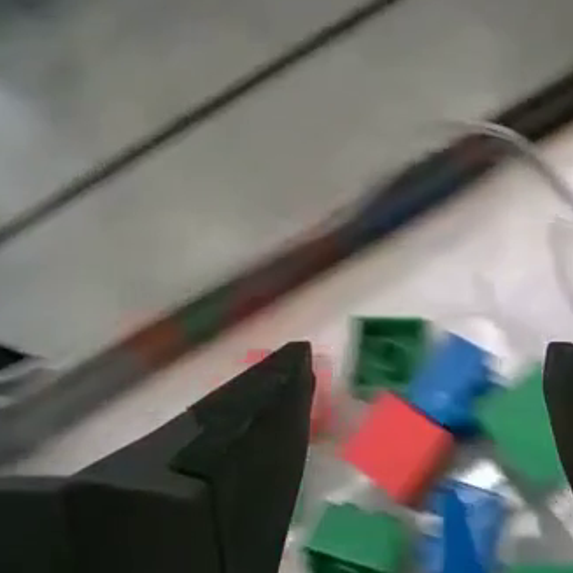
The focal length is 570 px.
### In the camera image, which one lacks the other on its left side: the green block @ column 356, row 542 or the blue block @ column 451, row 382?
The green block.

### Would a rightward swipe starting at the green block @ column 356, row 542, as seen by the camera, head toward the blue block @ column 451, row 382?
Yes.

